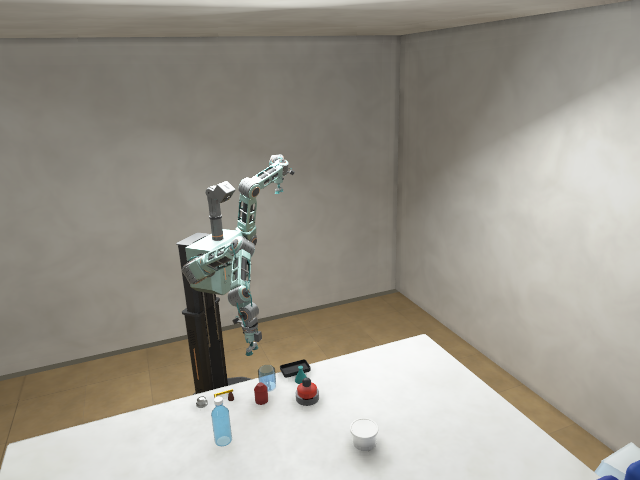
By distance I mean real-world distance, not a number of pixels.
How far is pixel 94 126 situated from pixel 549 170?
10.291ft

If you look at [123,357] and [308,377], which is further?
[123,357]

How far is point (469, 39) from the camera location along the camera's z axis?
3.40m

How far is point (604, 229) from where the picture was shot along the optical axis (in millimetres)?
2652

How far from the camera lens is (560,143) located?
9.288 feet

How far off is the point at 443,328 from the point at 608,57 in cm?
248.3

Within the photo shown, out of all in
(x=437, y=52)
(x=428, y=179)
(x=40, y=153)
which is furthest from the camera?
(x=428, y=179)

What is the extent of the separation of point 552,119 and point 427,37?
144.1 centimetres

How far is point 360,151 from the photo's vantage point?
14.354 ft

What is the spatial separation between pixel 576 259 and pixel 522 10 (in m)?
1.46

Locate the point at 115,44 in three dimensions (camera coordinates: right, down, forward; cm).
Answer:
(-145.2, -138.8, 338.8)

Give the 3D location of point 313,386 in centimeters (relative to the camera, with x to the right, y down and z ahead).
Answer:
(-2.7, 61.7, 201.1)

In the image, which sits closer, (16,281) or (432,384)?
(432,384)

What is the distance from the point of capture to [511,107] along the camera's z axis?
123.60 inches

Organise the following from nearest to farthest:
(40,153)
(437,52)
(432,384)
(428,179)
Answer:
1. (432,384)
2. (40,153)
3. (437,52)
4. (428,179)

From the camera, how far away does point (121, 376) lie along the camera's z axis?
3694mm

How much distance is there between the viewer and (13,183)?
3.40 meters

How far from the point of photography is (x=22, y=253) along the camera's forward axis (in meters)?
3.56

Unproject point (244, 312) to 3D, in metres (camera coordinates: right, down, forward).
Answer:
(-0.312, 0.299, 1.970)

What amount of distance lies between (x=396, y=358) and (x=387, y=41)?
9.746ft

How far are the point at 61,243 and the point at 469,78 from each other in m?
3.29

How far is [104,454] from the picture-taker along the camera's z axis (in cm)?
176.7
